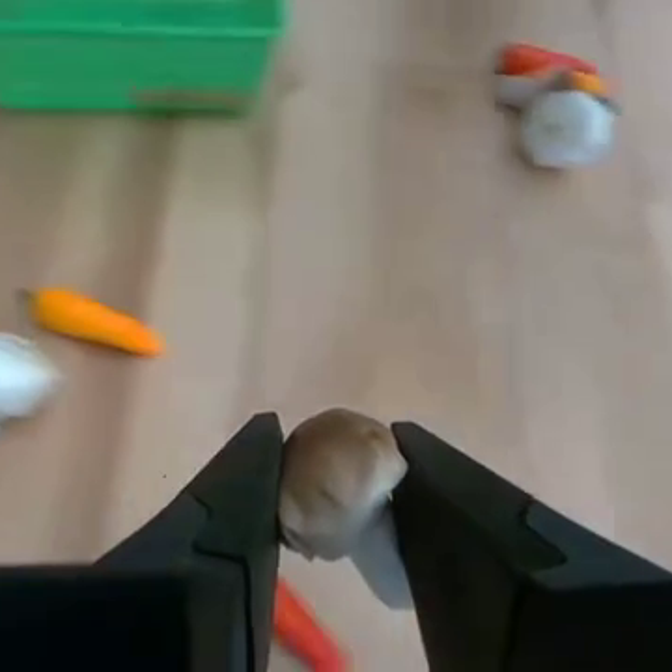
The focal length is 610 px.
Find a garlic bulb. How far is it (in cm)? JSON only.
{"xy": [570, 118], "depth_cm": 28.4}
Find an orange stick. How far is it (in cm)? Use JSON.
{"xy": [305, 637], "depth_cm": 19.8}
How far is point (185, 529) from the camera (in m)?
0.065
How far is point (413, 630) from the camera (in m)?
0.209
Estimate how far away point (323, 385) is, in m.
0.246
